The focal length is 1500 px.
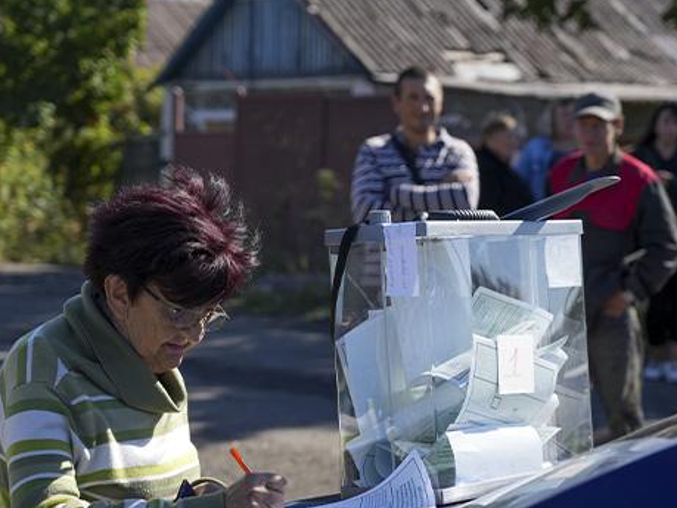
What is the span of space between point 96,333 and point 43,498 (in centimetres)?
37

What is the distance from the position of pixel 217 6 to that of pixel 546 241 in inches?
914

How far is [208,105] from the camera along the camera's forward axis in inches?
1079

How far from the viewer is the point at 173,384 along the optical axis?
315cm

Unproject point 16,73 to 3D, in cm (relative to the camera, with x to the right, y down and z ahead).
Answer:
(-482, -271, 2260)

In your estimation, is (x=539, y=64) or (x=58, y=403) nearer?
(x=58, y=403)

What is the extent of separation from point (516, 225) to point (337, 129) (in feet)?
51.2

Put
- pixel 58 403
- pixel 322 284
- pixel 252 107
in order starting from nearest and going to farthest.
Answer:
pixel 58 403 → pixel 322 284 → pixel 252 107

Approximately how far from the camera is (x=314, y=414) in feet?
30.2

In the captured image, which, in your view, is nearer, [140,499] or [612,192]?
[140,499]

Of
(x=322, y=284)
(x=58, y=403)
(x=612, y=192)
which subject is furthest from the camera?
(x=322, y=284)

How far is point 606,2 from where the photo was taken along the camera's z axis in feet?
89.1

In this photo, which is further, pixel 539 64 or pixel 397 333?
pixel 539 64

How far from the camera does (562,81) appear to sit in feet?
75.9

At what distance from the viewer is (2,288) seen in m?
16.4

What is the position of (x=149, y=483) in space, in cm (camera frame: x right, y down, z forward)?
(-38, 46, 302)

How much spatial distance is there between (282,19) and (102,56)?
3.20 metres

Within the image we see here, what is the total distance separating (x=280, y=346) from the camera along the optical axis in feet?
39.8

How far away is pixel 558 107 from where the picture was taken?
10.8m

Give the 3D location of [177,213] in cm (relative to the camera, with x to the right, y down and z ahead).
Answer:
(-31, -8, 291)

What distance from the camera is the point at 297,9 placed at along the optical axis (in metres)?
24.2

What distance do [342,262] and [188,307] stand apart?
51cm

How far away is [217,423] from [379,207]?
262 centimetres
